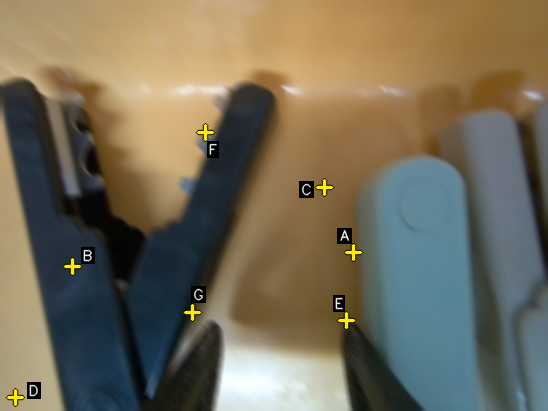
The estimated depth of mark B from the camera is 8.9 centimetres.
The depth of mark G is 8.9 centimetres.
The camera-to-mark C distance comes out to 10.4 centimetres.
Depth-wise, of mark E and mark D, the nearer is mark E.
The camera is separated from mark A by 10.2 centimetres.
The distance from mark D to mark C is 18.5 centimetres.
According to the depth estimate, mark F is 10.9 centimetres from the camera.
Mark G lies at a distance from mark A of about 7.0 centimetres.
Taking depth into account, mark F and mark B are 7.1 centimetres apart.
